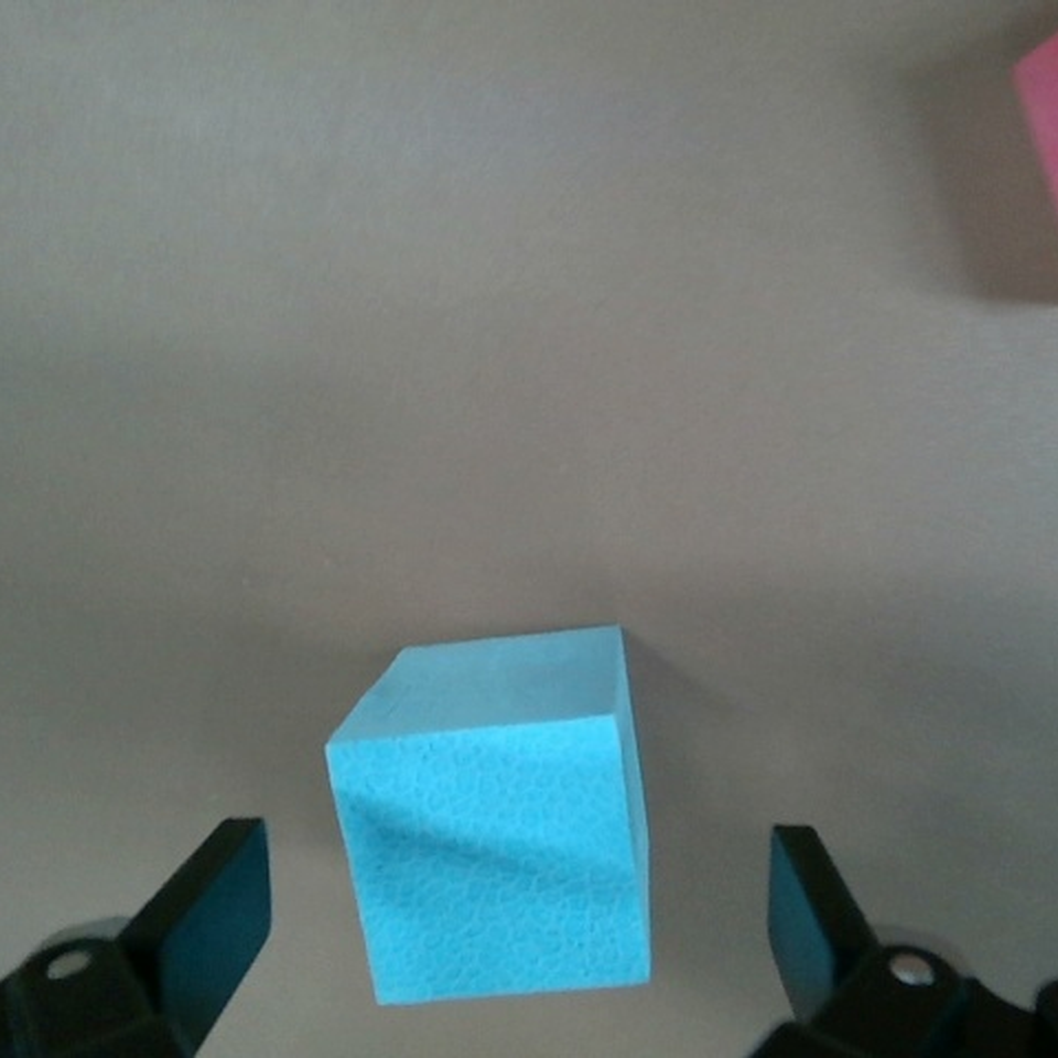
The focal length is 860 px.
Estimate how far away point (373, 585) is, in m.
0.22
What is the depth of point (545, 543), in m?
0.22
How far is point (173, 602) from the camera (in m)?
0.23
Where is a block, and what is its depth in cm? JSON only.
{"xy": [481, 770], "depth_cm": 16.3}
